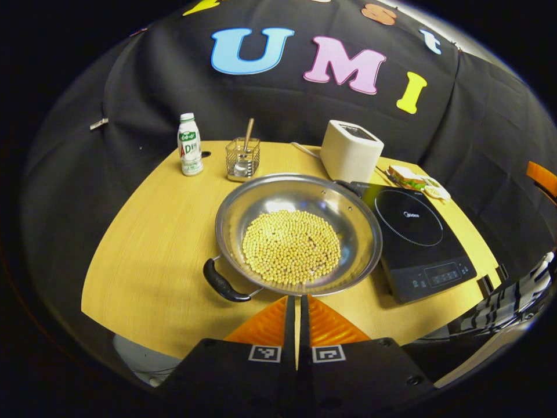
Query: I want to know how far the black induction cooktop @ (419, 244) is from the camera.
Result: 291 millimetres
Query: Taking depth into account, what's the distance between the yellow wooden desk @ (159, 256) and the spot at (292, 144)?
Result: 668 millimetres
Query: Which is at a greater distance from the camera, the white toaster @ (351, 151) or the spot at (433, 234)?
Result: The white toaster @ (351, 151)
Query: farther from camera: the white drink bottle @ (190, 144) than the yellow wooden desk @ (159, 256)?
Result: Yep
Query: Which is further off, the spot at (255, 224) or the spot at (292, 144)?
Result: The spot at (292, 144)
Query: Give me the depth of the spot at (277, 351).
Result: 64 millimetres
